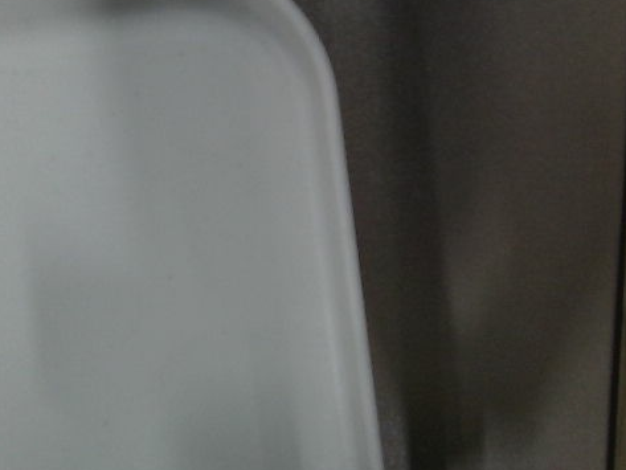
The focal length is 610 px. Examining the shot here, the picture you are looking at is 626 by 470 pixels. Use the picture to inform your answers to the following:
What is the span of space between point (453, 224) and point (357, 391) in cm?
4.7

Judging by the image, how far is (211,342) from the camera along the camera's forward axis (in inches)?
5.91

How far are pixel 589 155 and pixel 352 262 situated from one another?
0.200 feet

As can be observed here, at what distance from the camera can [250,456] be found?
6.09 inches

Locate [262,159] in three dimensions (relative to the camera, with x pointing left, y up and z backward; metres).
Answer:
(0.012, 0.018, -0.143)

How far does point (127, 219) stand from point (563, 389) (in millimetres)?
114

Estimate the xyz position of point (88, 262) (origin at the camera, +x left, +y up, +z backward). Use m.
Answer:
(0.054, -0.007, -0.147)

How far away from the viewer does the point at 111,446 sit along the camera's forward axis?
0.506 feet

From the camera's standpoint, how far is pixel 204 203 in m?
0.14

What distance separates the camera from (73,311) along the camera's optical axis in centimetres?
14.9

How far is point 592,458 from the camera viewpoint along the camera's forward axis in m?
0.15

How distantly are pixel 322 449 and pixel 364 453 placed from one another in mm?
11

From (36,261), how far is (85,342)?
2.3 cm

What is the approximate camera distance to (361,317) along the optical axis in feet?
0.49

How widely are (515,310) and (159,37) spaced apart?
0.347 ft

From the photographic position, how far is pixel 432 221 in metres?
0.15

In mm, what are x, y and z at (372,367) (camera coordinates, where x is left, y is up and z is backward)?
(-15, -33, -151)

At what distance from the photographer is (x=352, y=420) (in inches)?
6.00
